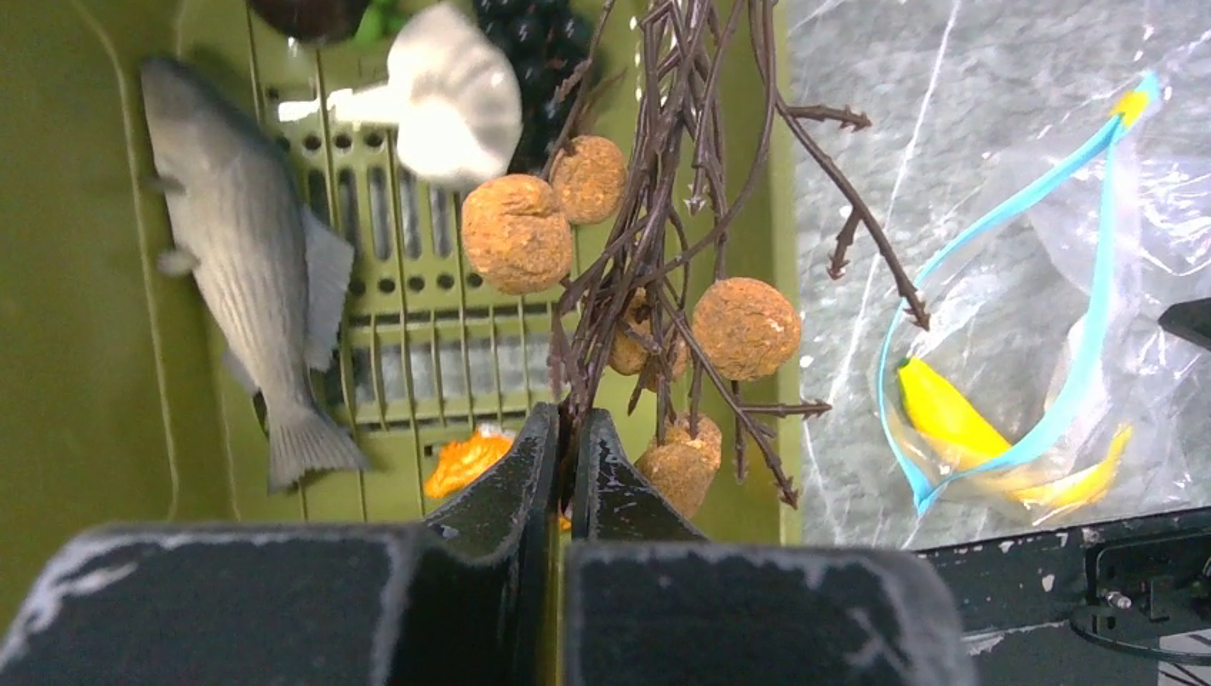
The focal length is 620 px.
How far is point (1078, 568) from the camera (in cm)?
41.5
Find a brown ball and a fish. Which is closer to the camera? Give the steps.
Brown ball: at (514, 222), depth ~ 13.5 cm
Fish: at (266, 260), depth ~ 29.3 cm
Comparison: 13.5 < 29.3
Closer: brown ball
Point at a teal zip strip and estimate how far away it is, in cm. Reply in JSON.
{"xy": [990, 222], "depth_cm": 38.4}
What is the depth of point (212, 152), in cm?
27.9
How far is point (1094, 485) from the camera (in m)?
0.382
